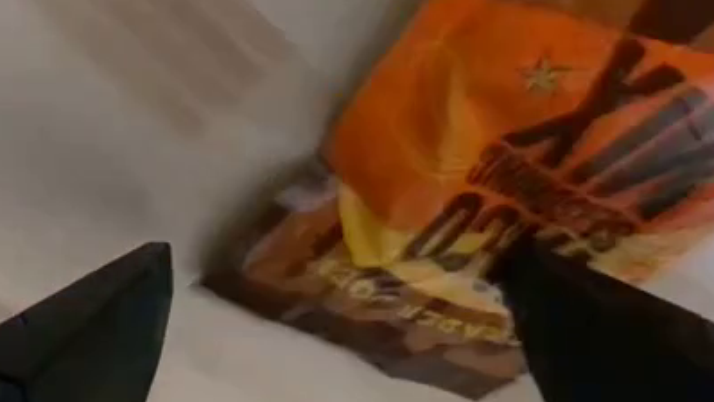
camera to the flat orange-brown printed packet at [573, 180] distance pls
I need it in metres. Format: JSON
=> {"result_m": 0.097}
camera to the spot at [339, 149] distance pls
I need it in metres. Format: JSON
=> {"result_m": 0.102}
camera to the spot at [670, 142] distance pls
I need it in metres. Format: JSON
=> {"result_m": 0.092}
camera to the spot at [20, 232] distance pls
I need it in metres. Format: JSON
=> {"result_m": 0.115}
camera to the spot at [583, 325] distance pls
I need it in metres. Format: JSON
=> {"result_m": 0.089}
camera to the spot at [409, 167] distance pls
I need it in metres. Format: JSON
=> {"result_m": 0.098}
